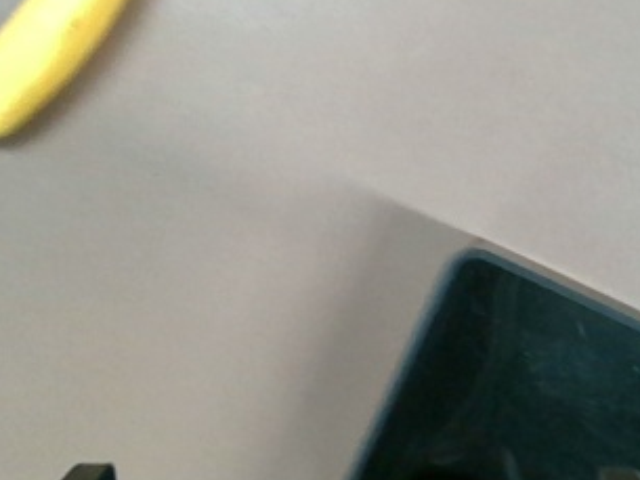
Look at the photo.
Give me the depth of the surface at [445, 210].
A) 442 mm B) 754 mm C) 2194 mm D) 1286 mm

A)

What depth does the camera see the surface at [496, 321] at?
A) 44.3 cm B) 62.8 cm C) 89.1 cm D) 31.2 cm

A)

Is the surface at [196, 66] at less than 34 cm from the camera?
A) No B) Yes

A)

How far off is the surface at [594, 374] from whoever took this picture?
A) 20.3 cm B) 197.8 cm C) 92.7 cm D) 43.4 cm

D)

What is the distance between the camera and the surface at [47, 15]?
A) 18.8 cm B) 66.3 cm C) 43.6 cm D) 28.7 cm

C)

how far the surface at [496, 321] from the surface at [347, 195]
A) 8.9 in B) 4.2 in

B)

